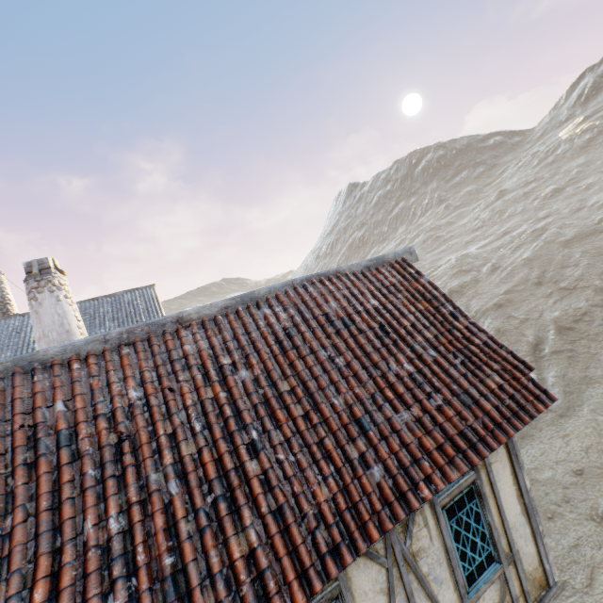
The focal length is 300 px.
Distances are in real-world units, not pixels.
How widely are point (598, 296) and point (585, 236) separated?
10803mm

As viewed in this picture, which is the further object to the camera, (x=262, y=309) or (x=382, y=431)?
(x=262, y=309)

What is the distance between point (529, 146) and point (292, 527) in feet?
326

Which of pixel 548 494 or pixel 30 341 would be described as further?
pixel 548 494

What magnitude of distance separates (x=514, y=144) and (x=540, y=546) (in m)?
102

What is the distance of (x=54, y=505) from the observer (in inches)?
125

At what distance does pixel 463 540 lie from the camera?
4.25 m

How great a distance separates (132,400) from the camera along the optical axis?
3951 mm

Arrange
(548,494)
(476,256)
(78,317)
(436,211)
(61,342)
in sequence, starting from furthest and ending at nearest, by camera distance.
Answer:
1. (436,211)
2. (476,256)
3. (548,494)
4. (78,317)
5. (61,342)

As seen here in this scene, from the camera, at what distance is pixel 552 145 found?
60469mm

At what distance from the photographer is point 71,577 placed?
2773 millimetres

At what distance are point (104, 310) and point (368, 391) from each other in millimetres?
14777

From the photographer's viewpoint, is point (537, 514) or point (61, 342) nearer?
point (537, 514)

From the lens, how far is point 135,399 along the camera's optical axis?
397cm

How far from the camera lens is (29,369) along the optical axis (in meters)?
4.05

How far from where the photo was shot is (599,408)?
18.1m

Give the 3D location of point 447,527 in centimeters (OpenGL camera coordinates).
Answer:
(201, -311, -416)

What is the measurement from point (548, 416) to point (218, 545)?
23870mm

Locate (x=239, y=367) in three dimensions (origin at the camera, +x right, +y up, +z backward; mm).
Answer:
(-916, -986, -4477)

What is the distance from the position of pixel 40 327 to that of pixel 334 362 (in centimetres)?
595

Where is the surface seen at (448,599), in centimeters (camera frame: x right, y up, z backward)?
(197, -399, -403)

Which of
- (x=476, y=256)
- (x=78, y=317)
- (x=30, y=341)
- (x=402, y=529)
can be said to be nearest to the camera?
(x=402, y=529)

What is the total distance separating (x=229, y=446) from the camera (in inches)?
148
